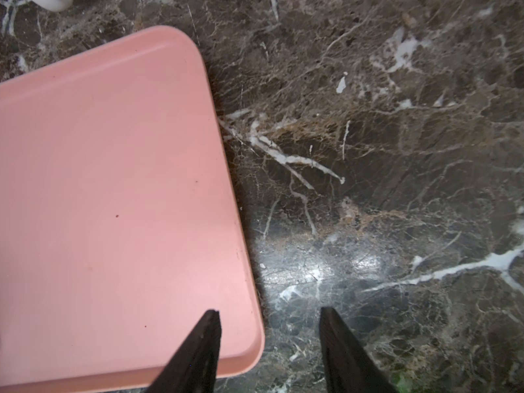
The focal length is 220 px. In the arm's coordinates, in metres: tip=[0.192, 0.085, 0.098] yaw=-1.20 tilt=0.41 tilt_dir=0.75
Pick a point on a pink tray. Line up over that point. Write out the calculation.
Pink tray: at (101, 249)
Spot straight below the gripper: (285, 249)
Offset right in the image ≈ -0.168 m
Offset up in the image ≈ -0.005 m
Image right, in the arm's axes = (cos(yaw), sin(yaw)) = (cos(-1.20), sin(-1.20)) = (0.362, -0.932)
Image up, in the arm's axes = (-sin(yaw), cos(yaw)) = (0.932, 0.362)
Move = offset right × image right + offset up × image up = -0.168 × (0.362, -0.932) + (-0.005) × (0.932, 0.362) = (-0.065, 0.155) m
Goal = tip + move = (0.192, 0.085) + (-0.065, 0.155) = (0.127, 0.240) m
Length of the move = √((-0.065)² + 0.155²) = 0.168 m
Lined up before the move (within 0.02 m)? 0.168 ≥ 0.02, so no
